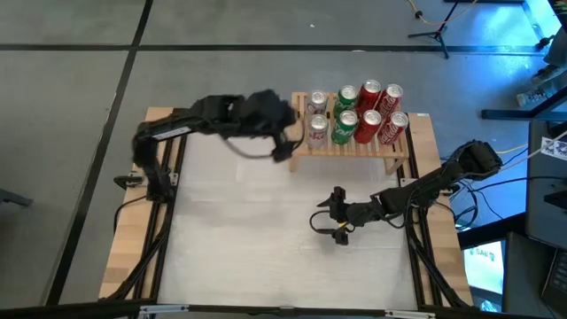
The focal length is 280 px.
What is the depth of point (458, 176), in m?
0.680
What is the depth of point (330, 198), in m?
0.924
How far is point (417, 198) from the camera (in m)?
0.919
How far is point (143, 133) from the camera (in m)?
0.630
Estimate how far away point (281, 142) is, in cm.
68.5
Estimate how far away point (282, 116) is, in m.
0.634
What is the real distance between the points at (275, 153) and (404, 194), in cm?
37.6
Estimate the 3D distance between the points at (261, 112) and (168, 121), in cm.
21.6
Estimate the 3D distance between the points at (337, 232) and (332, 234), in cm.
1.6
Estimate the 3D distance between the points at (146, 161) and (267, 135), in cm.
29.9
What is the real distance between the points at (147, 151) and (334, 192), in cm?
55.8
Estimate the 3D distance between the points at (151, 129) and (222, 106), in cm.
18.0
